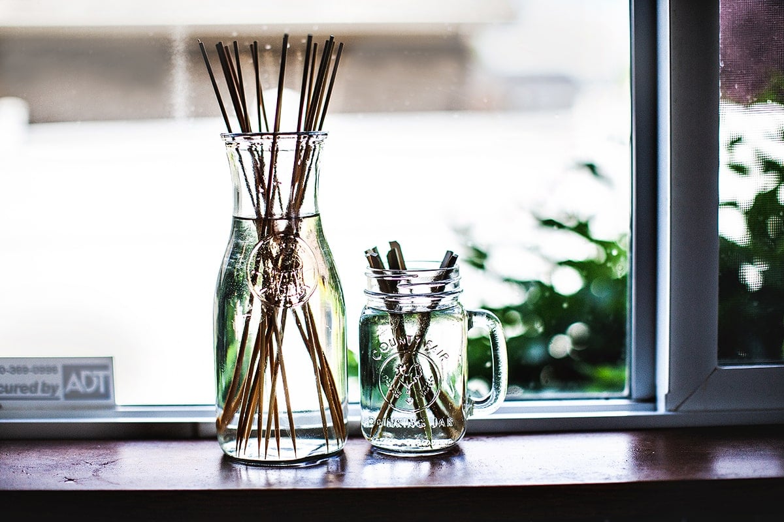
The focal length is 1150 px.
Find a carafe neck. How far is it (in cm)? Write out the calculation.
Position in the image: (274, 173)
Endpoints: (230, 171), (318, 176)
Size in the image = √((318 − 230)² + (176 − 171)²) = 88 px
Real size ≈ 6.0 cm
Depth = focal length × real size ÷ size in the image = 1150 × 6.0 ÷ 88 = 78.4 cm
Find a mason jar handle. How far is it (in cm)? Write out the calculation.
Position in the image: (496, 360)
Endpoints: (489, 311), (494, 410)
Size in the image = √((494 − 489)² + (410 − 311)²) = 99 px
Real size ≈ 7.2 cm
Depth = focal length × real size ÷ size in the image = 1150 × 7.2 ÷ 99 = 83.6 cm
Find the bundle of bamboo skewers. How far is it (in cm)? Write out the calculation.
Position in the image: (270, 210)
Endpoints: (279, 451), (283, 38)
Size in the image = √((283 − 279)² + (451 − 38)²) = 413 px
Real size ≈ 28.4 cm
Depth = focal length × real size ÷ size in the image = 1150 × 28.4 ÷ 413 = 79.1 cm
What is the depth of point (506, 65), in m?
0.893
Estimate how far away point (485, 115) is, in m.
0.899
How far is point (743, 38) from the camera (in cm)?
86.3
